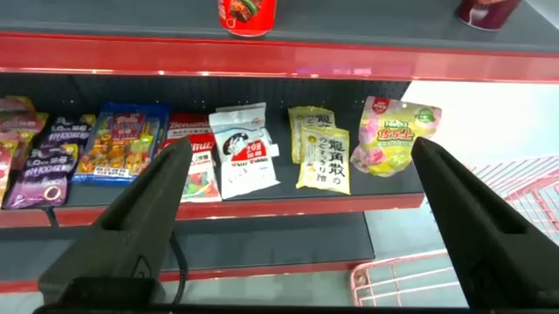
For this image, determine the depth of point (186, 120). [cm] approx. 76.6 centimeters
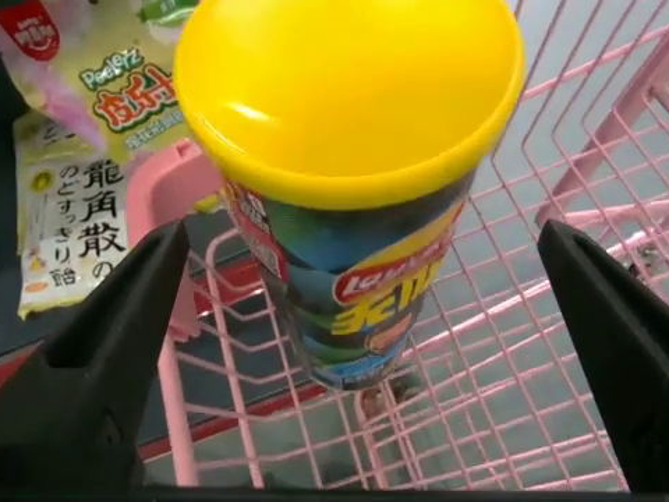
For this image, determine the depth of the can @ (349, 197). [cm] approx. 7.4 centimeters
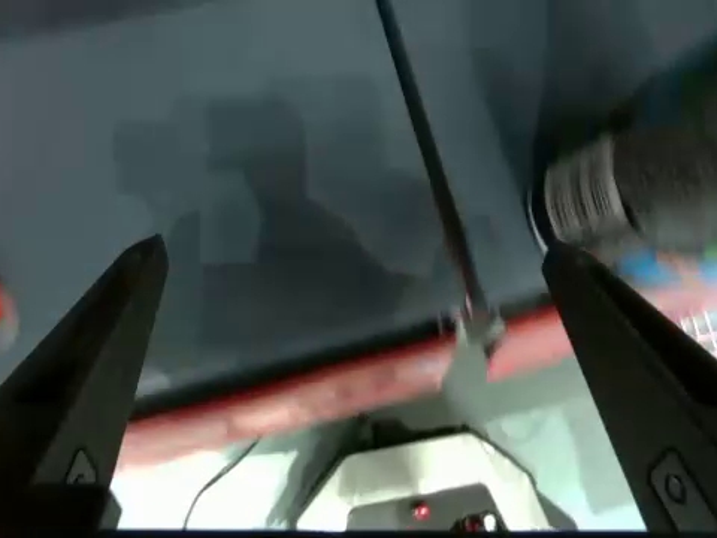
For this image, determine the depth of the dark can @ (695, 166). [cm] approx. 12.5 centimeters
